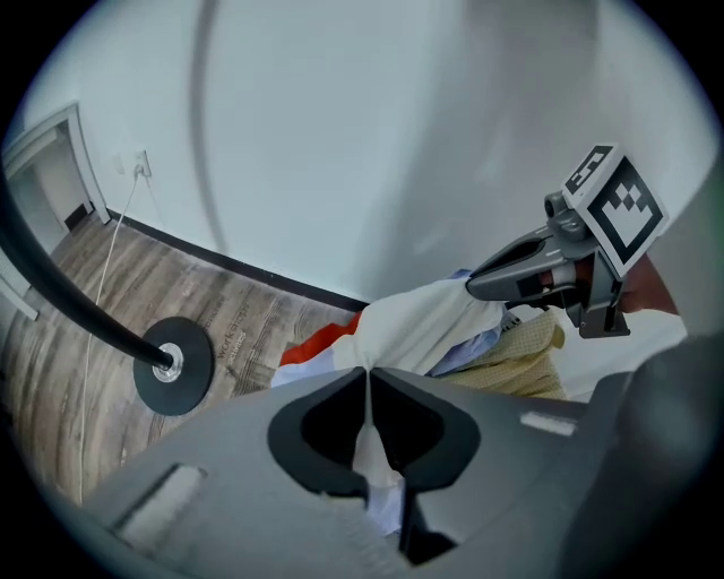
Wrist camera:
Determine whether the surface at [299, 181] or the surface at [312, 268] is closer to the camera.
Answer:
the surface at [299, 181]
Kindly provide the distance between the surface at [299, 181] and the surface at [226, 153]. A rough figure will do. Spell it out.
Answer:
eighteen centimetres
For this image, determine the depth of the surface at [226, 153]. A rough figure will do. Spell it out.
Answer:
twenty-five centimetres
How far back from the lens is the surface at [394, 140]? A rough figure will do. Spell it out.
Answer:
twenty-two centimetres
